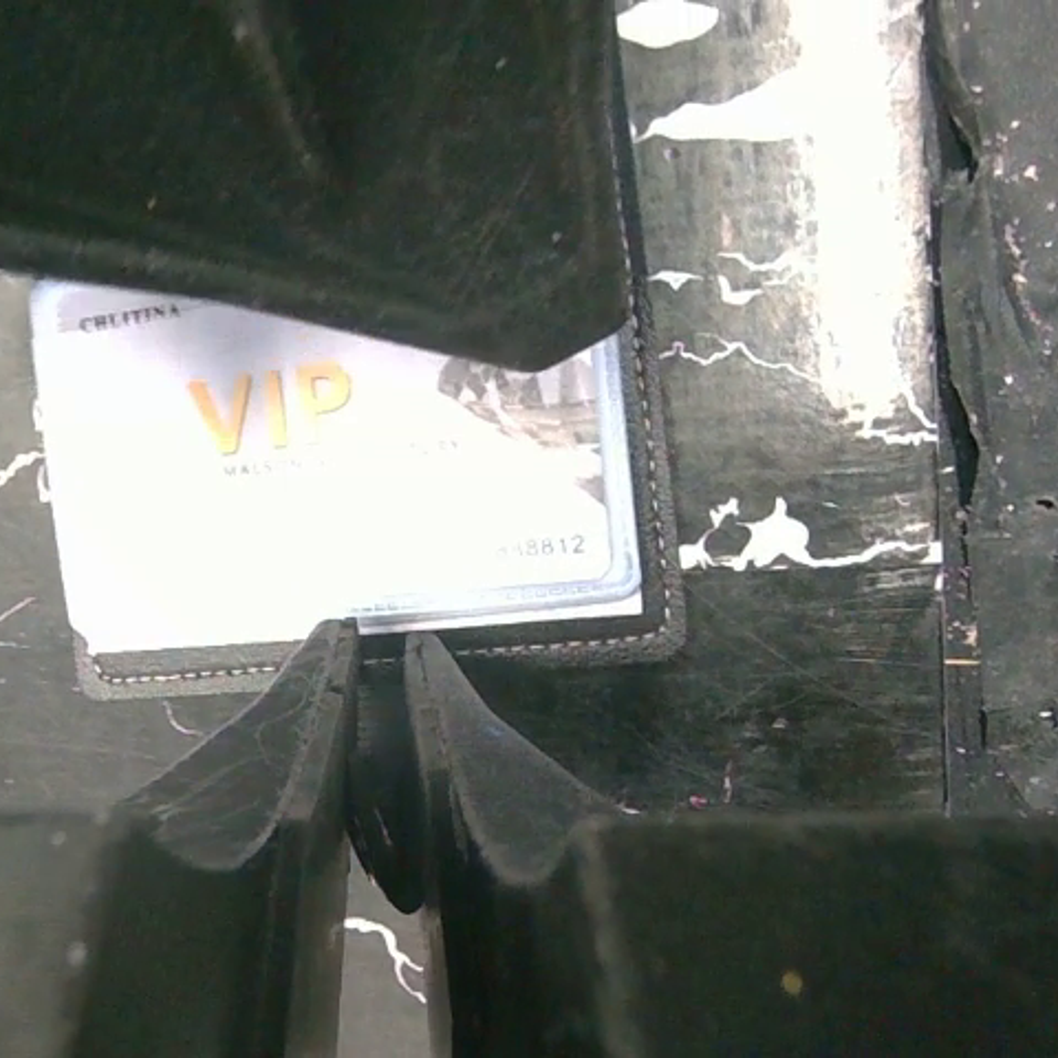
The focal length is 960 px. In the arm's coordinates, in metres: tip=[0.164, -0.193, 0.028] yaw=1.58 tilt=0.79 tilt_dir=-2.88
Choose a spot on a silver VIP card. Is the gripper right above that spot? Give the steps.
Silver VIP card: pixel (309, 472)
Spot straight below the gripper: (399, 632)
Gap right in the picture ≈ -0.012 m
Gap up in the picture ≈ 0.028 m
Picture right, in the arm's axes = (cos(yaw), sin(yaw)) = (cos(1.58), sin(1.58)) = (-0.009, 1.000)
Picture up, in the arm's axes = (-sin(yaw), cos(yaw)) = (-1.000, -0.009)
Move = gap right * picture right + gap up * picture up = -0.012 * (-0.009, 1.000) + 0.028 * (-1.000, -0.009) = (-0.028, -0.012) m
Target = tip + move = (0.164, -0.193) + (-0.028, -0.012) = (0.136, -0.205) m
Length of the move = sqrt((-0.028)^2 + (-0.012)^2) = 0.030 m
Lined up (within 0.02 m)? 0.030 >= 0.02, so no
